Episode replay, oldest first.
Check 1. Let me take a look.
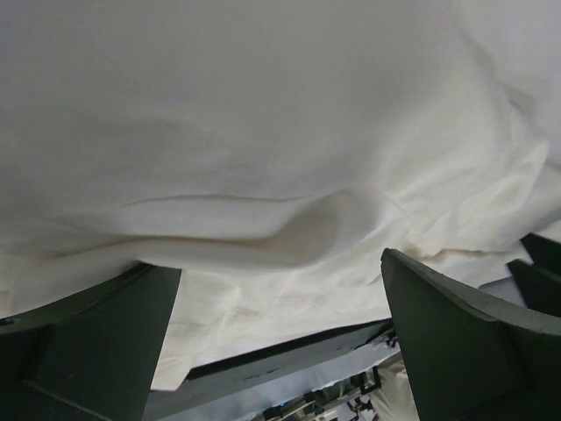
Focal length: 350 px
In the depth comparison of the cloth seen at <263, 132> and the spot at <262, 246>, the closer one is the cloth seen at <263, 132>.
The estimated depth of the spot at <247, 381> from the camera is 43.2 cm.
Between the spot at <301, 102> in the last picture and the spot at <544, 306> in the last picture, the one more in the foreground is the spot at <301, 102> in the last picture.
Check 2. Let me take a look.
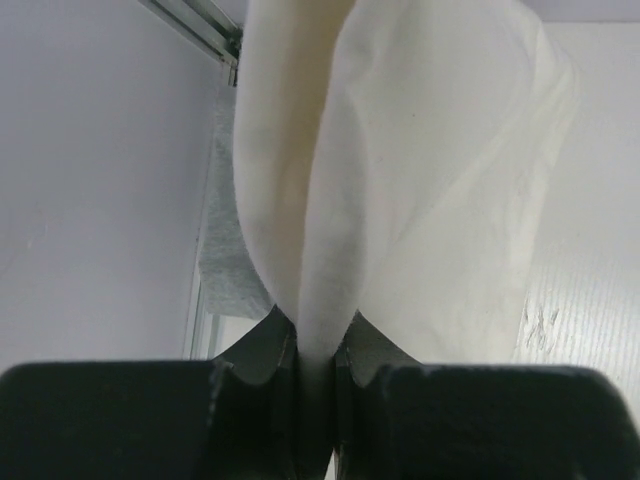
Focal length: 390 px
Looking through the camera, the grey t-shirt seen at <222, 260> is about 41.3 cm away.
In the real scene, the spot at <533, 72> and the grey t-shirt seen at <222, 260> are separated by 31.8 cm, point to point.
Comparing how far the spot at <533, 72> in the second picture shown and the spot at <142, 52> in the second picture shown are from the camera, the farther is the spot at <142, 52> in the second picture shown.
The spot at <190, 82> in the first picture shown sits 8.8 cm from the camera.
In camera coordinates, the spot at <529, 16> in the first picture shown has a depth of 11.3 cm.
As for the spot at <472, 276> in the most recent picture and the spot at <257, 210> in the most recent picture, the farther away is the spot at <472, 276> in the most recent picture.
